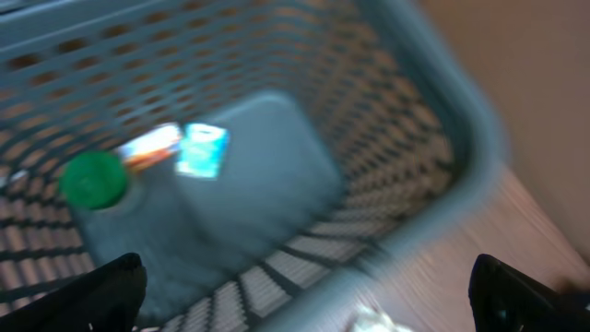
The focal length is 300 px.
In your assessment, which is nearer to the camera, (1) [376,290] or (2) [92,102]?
(2) [92,102]

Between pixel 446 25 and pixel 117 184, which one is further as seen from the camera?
pixel 446 25

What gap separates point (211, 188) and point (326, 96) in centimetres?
21.2

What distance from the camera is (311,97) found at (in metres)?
0.446

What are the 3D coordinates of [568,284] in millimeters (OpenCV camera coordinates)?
(492, 213, 537)

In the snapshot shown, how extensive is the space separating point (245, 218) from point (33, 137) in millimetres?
260

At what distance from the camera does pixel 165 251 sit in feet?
1.328

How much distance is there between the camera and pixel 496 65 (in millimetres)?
523

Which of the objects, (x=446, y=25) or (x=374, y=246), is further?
(x=446, y=25)

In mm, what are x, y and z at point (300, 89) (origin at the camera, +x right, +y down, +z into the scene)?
(6, -118, 458)

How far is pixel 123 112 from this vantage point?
13.82 inches

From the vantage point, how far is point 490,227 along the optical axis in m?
0.542

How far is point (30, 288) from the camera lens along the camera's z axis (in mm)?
268

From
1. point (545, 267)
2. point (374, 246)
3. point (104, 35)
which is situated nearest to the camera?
point (374, 246)

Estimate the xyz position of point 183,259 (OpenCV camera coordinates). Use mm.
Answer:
(-153, 126, 407)

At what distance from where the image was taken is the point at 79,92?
0.959 feet

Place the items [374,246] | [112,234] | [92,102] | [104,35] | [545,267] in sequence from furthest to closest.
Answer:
[545,267], [112,234], [92,102], [104,35], [374,246]

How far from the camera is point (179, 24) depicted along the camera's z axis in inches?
11.26

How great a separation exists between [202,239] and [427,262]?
36.6 centimetres

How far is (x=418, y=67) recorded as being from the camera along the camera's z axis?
26.9 cm

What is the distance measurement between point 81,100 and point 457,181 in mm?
365

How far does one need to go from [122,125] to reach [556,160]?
68.6cm

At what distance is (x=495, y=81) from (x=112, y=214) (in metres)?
0.659
